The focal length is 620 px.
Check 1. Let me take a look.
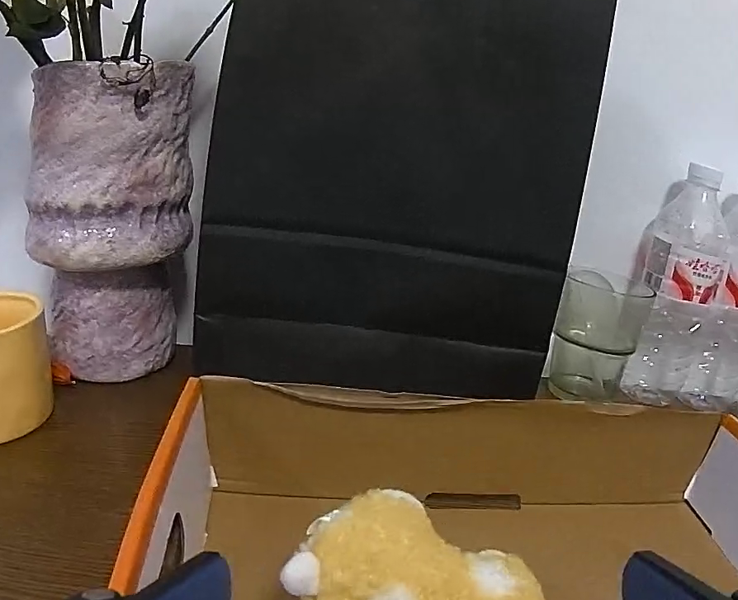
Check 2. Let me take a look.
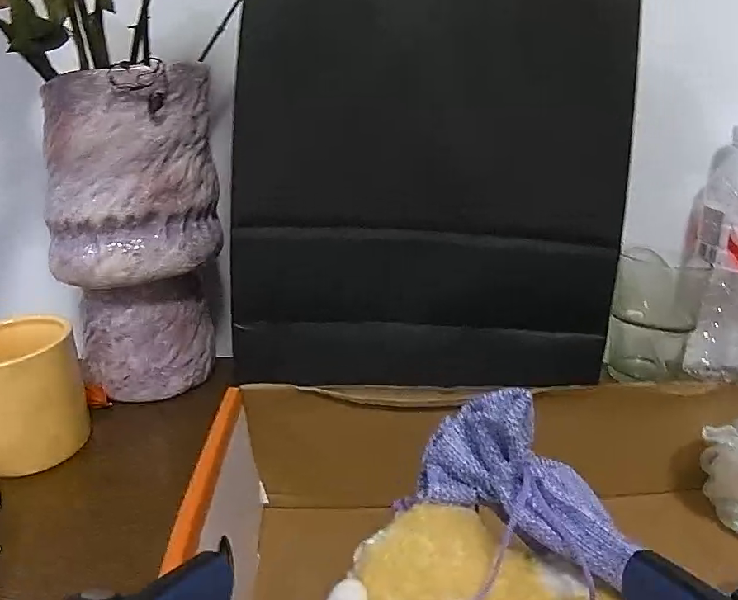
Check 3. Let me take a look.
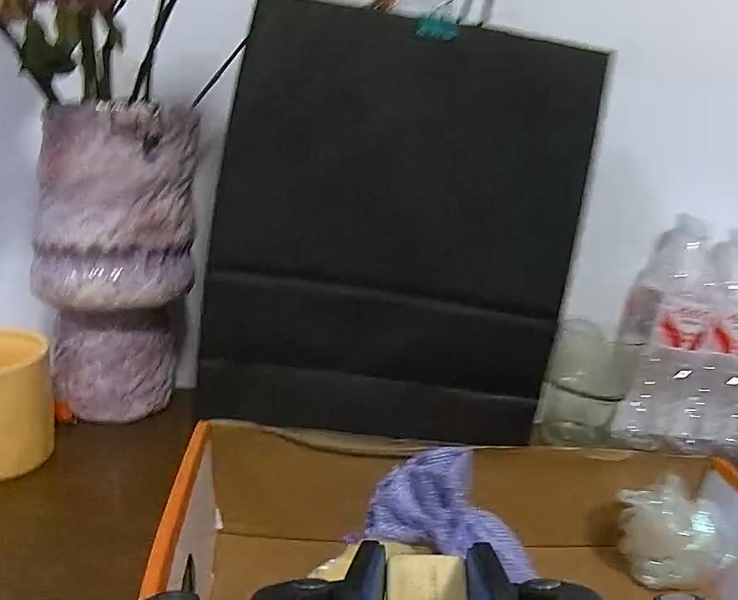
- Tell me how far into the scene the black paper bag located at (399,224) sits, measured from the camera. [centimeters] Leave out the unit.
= 42.4
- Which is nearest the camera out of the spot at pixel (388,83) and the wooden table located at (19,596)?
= wooden table located at (19,596)
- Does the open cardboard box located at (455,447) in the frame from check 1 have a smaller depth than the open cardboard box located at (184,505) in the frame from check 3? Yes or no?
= No.
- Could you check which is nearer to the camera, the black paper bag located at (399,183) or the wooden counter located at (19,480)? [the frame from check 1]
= wooden counter
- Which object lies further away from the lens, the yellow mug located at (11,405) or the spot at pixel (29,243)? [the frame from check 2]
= spot at pixel (29,243)
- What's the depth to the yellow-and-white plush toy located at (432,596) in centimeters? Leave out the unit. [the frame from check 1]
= 19.0
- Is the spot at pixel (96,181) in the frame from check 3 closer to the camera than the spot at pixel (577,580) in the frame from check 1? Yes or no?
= No.
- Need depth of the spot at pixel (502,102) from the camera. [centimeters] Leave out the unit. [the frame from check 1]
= 39.3
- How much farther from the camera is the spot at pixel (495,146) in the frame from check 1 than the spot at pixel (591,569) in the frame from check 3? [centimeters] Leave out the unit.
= 6.5
